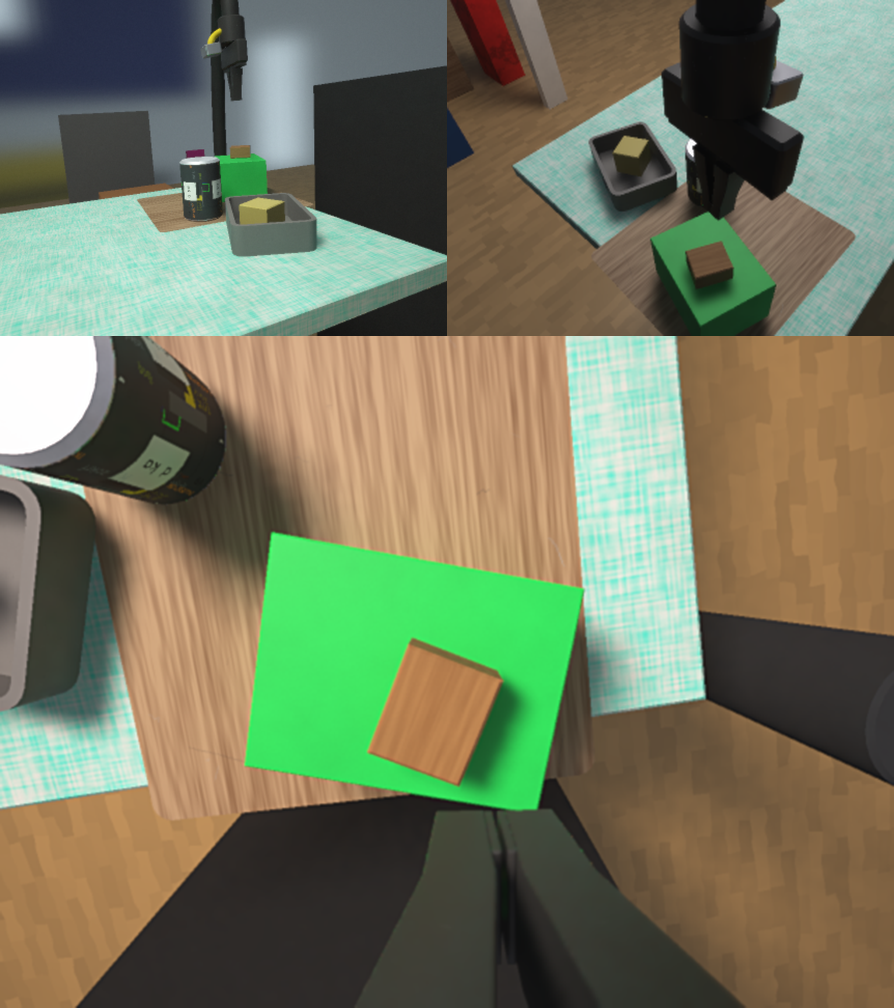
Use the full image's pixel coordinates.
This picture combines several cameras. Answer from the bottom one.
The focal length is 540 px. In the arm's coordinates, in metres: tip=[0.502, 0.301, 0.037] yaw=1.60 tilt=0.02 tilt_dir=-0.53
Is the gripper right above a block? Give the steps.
Block: at (435, 712)
Going straight down, the gripper lands at: (468, 718)
Gap right in the picture ~ -0.013 m
Gap up in the picture ~ 0.002 m
Picture right, in the arm's axes = (cos(yaw), sin(yaw)) = (cos(1.60), sin(1.60)) = (-0.029, 1.000)
Picture up, in the arm's axes = (-sin(yaw), cos(yaw)) = (-1.000, -0.029)
Move = gap right * picture right + gap up * picture up = -0.013 * (-0.029, 1.000) + 0.002 * (-1.000, -0.029) = (-0.002, -0.013) m
Target = tip + move = (0.502, 0.301) + (-0.002, -0.013) = (0.500, 0.288) m
Distance to move = sqrt((-0.002)**2 + (-0.013)**2) = 0.013 m
Lined up (within 0.02 m)? 0.013 < 0.02, so yes
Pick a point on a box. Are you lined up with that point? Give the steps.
Box: at (358, 649)
Going straight down, the gripper lands at: (468, 718)
Gap right in the picture ~ -0.046 m
Gap up in the picture ~ 0.024 m
Picture right, in the arm's axes = (cos(yaw), sin(yaw)) = (cos(1.60), sin(1.60)) = (-0.029, 1.000)
Picture up, in the arm's axes = (-sin(yaw), cos(yaw)) = (-1.000, -0.029)
Move = gap right * picture right + gap up * picture up = -0.046 * (-0.029, 1.000) + 0.024 * (-1.000, -0.029) = (-0.023, -0.047) m
Target = tip + move = (0.502, 0.301) + (-0.023, -0.047) = (0.479, 0.254) m
Distance to move = sqrt((-0.023)**2 + (-0.047)**2) = 0.052 m
Lined up (within 0.02 m)? 0.052 >= 0.02, so no
